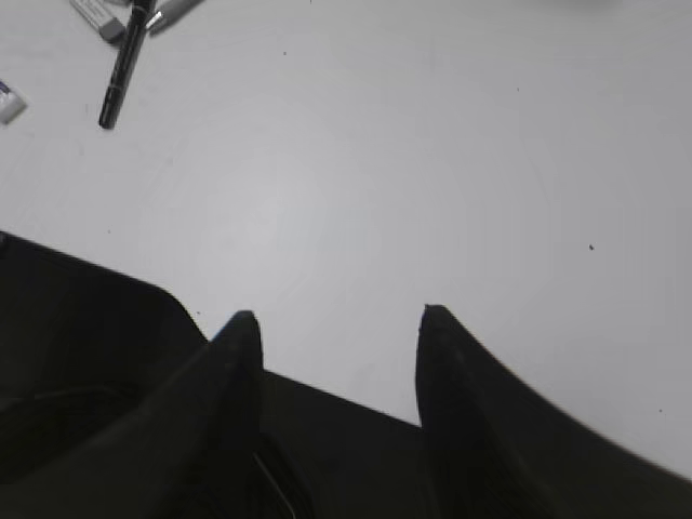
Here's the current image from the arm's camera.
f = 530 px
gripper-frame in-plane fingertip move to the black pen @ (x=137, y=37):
136 millimetres left, 48 millimetres up.
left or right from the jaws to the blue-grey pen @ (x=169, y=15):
Left.
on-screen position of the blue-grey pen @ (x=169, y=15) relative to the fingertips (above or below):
Above.
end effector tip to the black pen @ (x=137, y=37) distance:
331 millimetres.
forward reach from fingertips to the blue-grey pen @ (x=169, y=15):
308 millimetres.
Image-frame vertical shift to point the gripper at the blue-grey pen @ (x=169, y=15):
Up.
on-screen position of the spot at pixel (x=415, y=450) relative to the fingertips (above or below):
Below.
